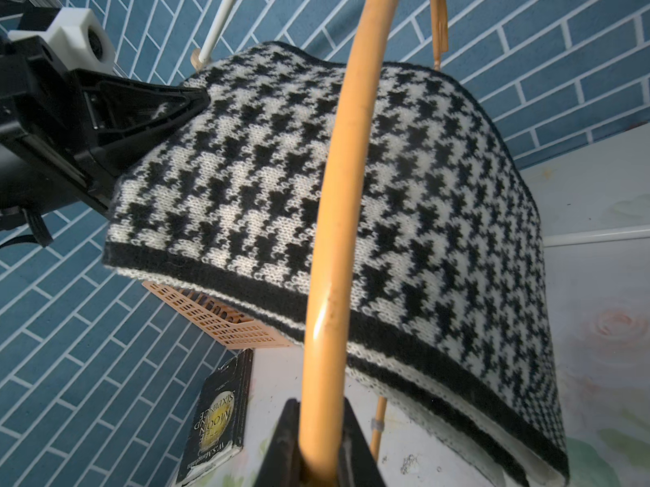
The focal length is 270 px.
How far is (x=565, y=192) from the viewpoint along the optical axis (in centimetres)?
42.2

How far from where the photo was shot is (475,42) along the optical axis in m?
0.441

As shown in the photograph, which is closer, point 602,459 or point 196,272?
point 196,272

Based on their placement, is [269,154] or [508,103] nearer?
[269,154]

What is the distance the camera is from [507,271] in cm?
19.4

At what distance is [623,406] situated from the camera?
239 mm

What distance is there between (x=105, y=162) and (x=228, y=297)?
109 millimetres

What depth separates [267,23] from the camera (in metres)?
0.511

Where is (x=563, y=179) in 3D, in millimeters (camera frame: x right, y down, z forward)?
(360, -89, 439)

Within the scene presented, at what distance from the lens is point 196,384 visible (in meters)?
0.670

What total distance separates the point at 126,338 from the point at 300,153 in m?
0.652

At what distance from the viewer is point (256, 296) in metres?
0.143

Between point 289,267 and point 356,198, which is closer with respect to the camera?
point 356,198

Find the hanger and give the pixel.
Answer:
[340, 202]

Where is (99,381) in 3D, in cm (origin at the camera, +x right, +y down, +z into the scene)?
(-47.0, 26.8, 53.5)

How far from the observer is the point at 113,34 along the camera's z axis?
2.061 feet

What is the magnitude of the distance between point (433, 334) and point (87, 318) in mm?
697

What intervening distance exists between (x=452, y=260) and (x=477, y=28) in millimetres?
433
